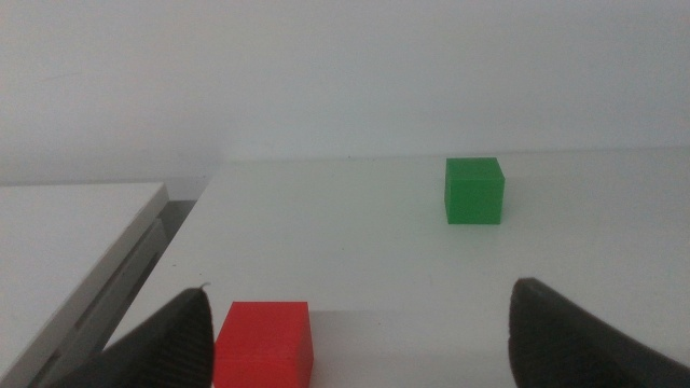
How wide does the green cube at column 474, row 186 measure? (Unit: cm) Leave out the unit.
5.5
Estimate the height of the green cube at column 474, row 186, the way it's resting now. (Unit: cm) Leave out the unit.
5.1
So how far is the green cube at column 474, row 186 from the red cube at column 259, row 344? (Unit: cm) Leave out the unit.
26.7
